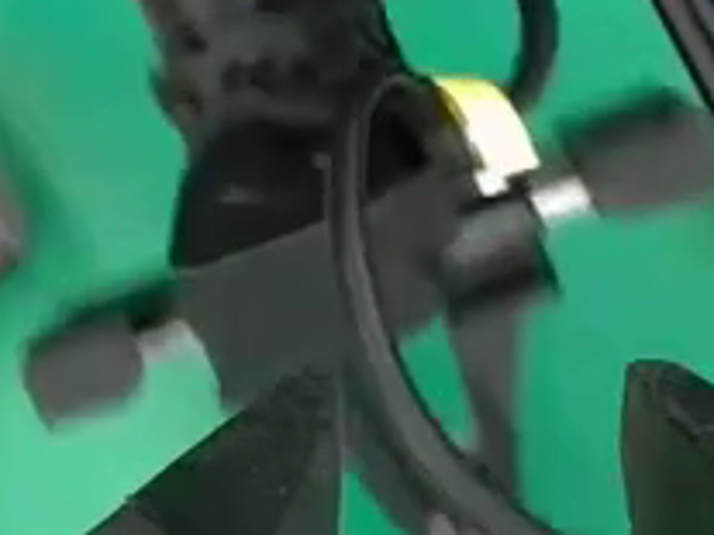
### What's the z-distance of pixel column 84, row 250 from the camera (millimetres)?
473 mm.

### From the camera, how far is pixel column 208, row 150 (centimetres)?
About 25.6 cm from the camera.

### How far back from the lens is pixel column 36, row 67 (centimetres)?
51.0 cm from the camera.

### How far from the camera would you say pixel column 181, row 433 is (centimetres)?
44.1 cm.

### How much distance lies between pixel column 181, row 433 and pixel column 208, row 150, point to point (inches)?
About 8.2 in, straight-line.

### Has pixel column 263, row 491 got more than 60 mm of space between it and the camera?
Yep.

